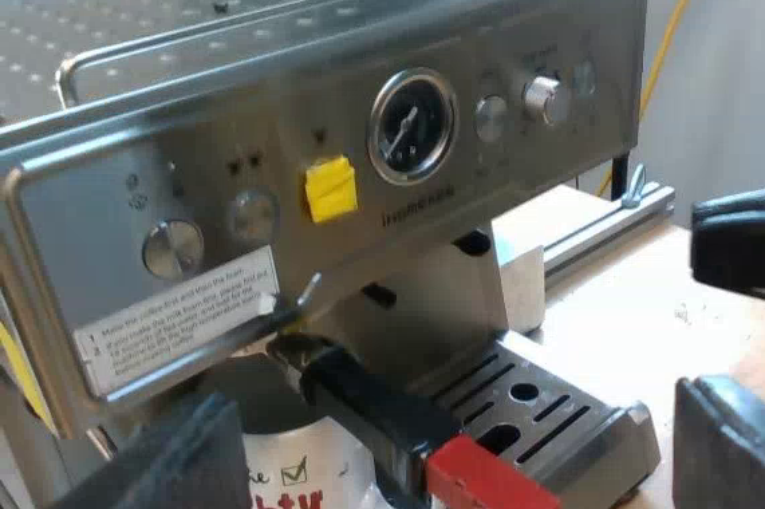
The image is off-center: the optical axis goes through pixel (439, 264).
Q: camera frame is x right, y down, z forward. where is the white label, in m?
A: -0.094, 0.023, 0.265
Q: Give me the signed offset of the round gauge from the camera along each of the axes x right, y down, z forward, in m.
A: -0.011, -0.055, 0.316
Q: Give three numbers, x, y, z, in m: the position of the mug relative to the camera, with axes x right, y down, z forward.
A: -0.057, 0.115, 0.389
